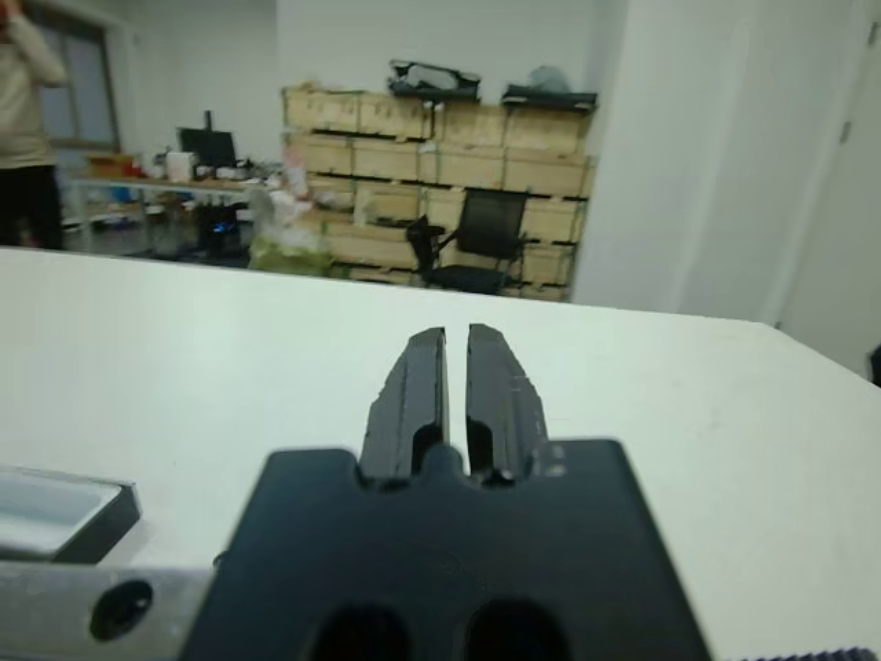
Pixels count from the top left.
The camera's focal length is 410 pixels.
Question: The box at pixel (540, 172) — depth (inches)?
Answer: 91.3 inches

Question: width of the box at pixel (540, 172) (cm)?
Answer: 22.6 centimeters

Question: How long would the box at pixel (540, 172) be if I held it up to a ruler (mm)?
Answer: 444 millimeters

